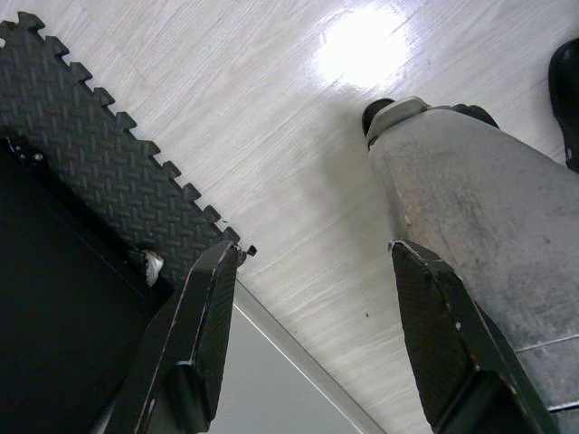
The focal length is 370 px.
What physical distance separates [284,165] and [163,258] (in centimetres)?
27.9

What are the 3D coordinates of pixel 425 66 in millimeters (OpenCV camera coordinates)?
(188, -214, 527)

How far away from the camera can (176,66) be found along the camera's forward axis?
1.861 ft

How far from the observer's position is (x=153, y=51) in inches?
22.19

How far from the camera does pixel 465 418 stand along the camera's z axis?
0.072m

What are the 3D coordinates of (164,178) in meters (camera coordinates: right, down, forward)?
(-0.217, -0.064, 0.621)

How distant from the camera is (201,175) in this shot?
625mm

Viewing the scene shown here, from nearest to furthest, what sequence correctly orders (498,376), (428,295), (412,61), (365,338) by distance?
(498,376) → (428,295) → (412,61) → (365,338)

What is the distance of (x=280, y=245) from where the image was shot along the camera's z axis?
659mm

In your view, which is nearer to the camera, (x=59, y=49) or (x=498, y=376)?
(x=498, y=376)

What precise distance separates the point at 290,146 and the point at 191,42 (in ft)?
0.701

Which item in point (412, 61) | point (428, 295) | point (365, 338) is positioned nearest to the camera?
point (428, 295)

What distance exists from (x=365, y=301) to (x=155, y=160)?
0.445m

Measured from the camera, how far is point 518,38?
19.68 inches

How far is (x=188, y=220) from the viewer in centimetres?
64.4

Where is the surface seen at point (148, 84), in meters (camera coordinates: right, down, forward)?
(-0.227, -0.207, 0.580)

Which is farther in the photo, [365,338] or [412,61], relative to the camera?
[365,338]

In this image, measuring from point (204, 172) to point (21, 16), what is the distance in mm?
351

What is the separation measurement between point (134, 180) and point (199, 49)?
239 mm

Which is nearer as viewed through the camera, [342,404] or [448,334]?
[448,334]

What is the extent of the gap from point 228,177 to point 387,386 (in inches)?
20.16

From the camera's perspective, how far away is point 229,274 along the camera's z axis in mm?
99

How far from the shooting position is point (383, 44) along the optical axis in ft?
1.719
